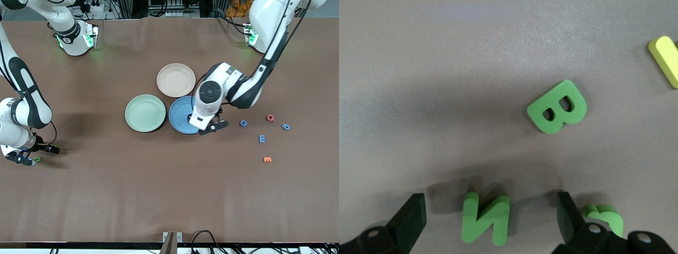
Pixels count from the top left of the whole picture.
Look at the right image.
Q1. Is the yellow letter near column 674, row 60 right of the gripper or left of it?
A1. right

